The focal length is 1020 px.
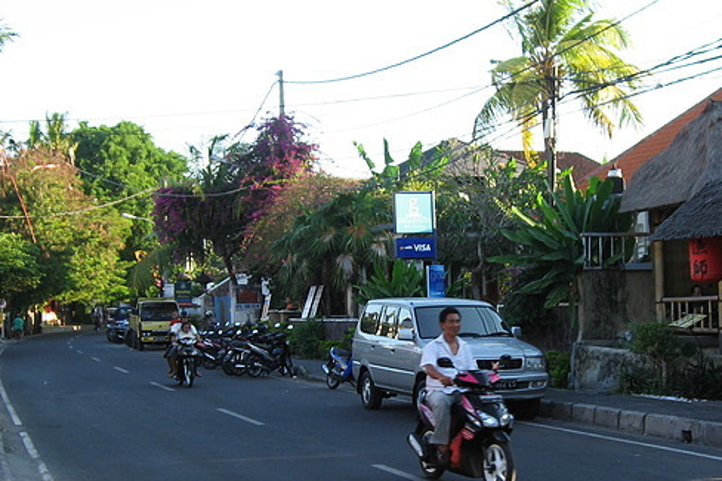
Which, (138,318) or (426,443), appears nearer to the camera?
(426,443)

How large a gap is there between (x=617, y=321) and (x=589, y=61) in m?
9.21

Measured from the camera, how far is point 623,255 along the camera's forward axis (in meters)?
20.3

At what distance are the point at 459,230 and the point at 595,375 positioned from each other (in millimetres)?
10475

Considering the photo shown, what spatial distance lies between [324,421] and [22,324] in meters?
51.8

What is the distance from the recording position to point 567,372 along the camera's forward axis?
19404 millimetres

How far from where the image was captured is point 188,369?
76.6ft

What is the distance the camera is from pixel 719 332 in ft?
58.4

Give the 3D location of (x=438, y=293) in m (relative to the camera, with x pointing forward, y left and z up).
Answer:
(23.36, -1.79, -1.22)

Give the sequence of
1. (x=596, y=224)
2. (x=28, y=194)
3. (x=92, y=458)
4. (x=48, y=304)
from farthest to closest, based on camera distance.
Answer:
(x=48, y=304) → (x=28, y=194) → (x=596, y=224) → (x=92, y=458)

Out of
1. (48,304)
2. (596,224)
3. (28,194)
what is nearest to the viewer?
(596,224)

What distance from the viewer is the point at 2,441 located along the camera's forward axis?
14523 mm

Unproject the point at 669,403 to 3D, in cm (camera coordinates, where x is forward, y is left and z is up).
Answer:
(1533, -472, -249)

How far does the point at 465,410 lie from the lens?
9.38 metres

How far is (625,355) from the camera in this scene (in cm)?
1759

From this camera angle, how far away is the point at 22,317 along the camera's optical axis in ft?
222

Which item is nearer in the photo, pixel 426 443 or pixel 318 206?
pixel 426 443

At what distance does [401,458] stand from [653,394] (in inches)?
261

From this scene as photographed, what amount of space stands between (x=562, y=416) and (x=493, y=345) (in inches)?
72.4

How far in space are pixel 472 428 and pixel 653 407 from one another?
6410 millimetres

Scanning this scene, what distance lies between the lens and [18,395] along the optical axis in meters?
22.4

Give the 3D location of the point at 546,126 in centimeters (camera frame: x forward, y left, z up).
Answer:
(2647, -486, 298)

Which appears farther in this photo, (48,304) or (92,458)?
(48,304)
